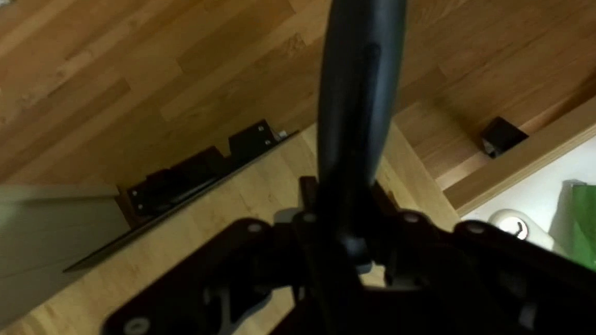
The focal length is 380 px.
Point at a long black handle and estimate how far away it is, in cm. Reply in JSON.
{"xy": [366, 18], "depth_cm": 11.3}
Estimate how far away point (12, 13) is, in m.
1.48
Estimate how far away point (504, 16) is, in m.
1.15
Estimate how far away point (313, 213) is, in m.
0.13
